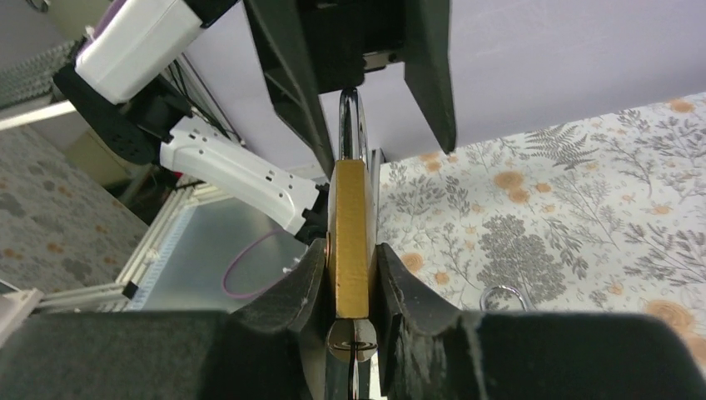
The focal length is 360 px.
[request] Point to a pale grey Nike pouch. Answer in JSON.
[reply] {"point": null}
